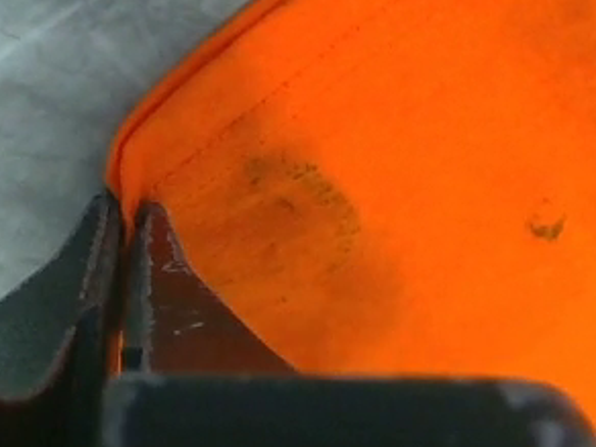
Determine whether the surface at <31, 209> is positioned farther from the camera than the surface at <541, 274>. no
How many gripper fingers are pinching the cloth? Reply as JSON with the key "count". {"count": 2}
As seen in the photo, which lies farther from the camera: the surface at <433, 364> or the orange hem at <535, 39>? Farther: the surface at <433, 364>
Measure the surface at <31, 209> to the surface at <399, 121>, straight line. I get 0.070 meters.
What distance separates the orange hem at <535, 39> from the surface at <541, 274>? Around 0.052 meters, point to point.
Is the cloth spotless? No, it has dark stains.
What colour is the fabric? The fabric is bright orange.
